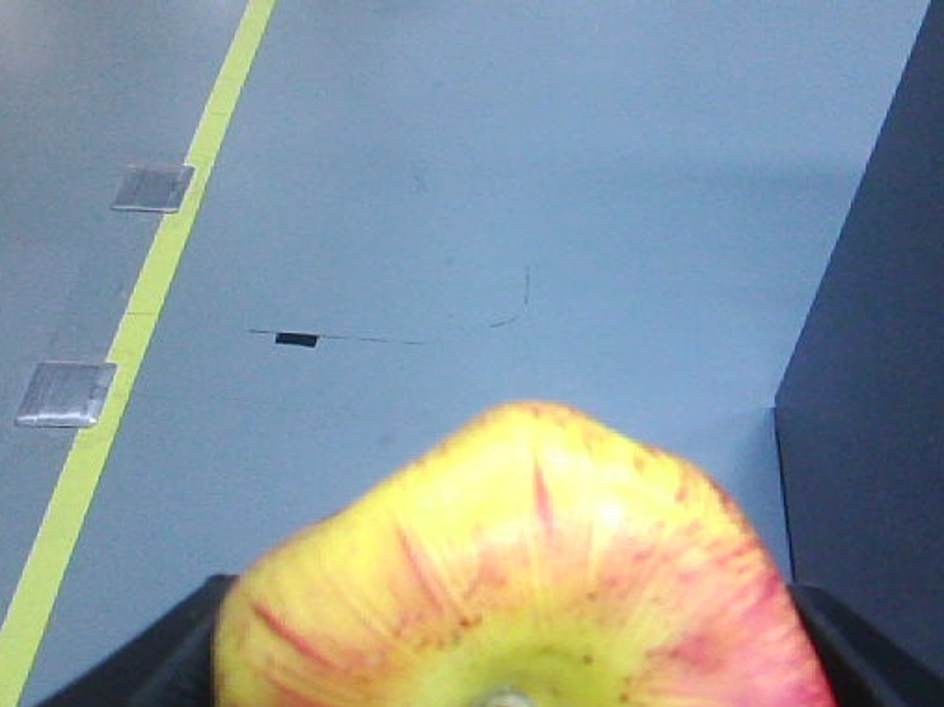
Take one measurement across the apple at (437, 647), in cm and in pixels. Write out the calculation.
True size ≈ 6.9 cm
Endpoints: (215, 647), (810, 647)
Size in the image = 810 − 215 = 595 px
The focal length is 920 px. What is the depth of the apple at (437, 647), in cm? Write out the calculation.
Distance from the camera = focal length × true size / size in the image = 920 × 6.9 / 595 = 10.7 cm
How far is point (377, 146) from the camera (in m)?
1.670
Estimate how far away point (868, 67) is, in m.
1.781
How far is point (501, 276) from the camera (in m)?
1.488
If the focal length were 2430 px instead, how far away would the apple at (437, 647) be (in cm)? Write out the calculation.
Distance from the camera = focal length × true size / size in the image = 2430 × 6.9 / 595 = 28.2 cm
